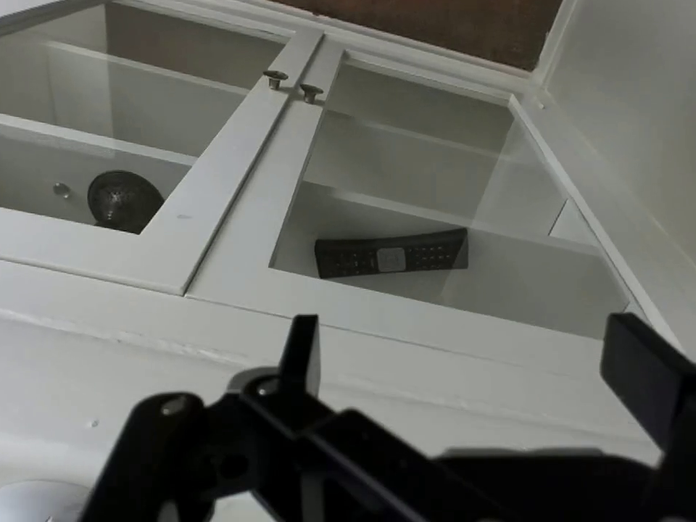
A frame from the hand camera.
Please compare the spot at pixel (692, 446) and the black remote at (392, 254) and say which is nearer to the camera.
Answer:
the spot at pixel (692, 446)
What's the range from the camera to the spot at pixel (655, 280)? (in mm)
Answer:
486 mm
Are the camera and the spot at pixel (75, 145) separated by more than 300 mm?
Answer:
yes
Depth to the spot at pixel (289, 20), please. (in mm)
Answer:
1023 mm
